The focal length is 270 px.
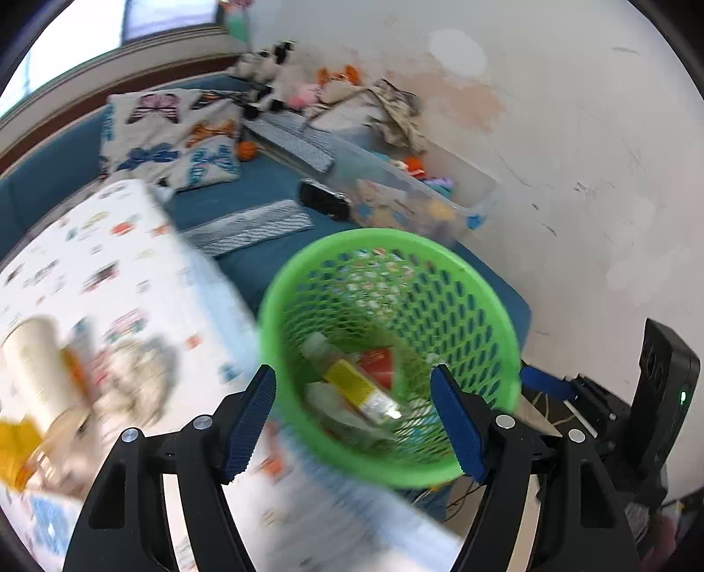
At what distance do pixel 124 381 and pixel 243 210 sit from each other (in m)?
0.730

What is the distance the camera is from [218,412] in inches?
3.16

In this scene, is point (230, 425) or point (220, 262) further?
point (220, 262)

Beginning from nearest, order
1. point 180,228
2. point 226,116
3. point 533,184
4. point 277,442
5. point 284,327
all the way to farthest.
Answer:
1. point 277,442
2. point 284,327
3. point 533,184
4. point 180,228
5. point 226,116

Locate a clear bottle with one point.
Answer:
(356, 387)

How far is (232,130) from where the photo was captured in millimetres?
858

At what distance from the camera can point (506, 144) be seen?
582 millimetres

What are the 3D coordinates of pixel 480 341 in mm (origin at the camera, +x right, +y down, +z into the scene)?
(161, 52, 308)

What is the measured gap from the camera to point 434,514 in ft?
1.316

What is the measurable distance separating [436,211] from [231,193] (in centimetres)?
65.5

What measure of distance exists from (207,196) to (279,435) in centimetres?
85.5

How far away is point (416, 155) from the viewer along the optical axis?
77.2 cm

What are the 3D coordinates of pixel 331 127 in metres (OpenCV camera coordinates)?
(-0.063, -0.559, 0.752)

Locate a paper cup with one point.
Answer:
(39, 365)

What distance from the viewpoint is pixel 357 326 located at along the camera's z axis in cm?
44.4

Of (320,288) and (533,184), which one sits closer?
(320,288)

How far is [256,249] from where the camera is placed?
0.667 metres

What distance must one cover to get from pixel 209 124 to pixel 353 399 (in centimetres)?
105.9

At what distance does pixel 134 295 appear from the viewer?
0.206 meters

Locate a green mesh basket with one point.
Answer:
(388, 235)
